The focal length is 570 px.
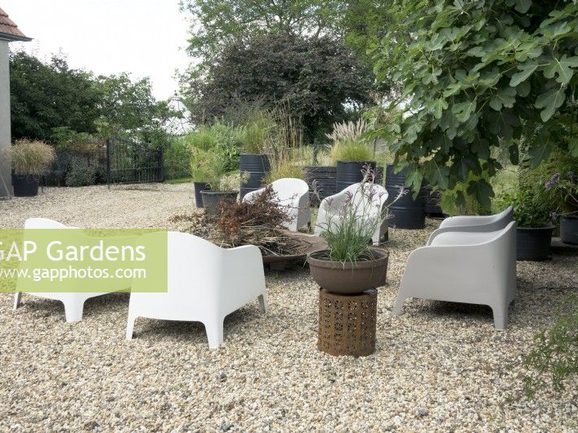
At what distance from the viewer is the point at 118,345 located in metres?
3.12

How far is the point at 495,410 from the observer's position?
2323mm

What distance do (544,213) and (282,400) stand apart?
149 inches

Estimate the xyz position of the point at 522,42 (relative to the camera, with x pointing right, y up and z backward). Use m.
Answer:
(0.99, 0.73, -2.41)

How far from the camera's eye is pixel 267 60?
16263 mm

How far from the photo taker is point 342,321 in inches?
113

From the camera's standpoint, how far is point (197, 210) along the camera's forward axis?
28.2ft

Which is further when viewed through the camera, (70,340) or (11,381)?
(70,340)

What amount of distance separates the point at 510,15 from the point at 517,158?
846mm

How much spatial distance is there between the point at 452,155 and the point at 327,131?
15.1 m

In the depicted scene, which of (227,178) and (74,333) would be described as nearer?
(74,333)

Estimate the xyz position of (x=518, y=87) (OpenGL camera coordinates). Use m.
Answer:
(1.03, 0.58, -2.56)

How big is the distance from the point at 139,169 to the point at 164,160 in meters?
1.74

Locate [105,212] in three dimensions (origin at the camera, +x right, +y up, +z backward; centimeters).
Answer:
(-276, 6, -871)

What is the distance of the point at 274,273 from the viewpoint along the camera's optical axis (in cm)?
480

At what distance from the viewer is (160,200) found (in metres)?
10.4

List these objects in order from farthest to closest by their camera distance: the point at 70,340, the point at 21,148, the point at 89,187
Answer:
the point at 89,187, the point at 21,148, the point at 70,340

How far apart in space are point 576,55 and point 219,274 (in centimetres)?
196

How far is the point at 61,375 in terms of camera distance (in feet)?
8.95

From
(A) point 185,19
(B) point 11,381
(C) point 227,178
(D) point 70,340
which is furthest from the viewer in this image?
(A) point 185,19

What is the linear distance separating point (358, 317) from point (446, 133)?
100 cm

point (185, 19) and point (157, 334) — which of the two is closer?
point (157, 334)

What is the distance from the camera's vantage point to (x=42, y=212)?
28.6 ft
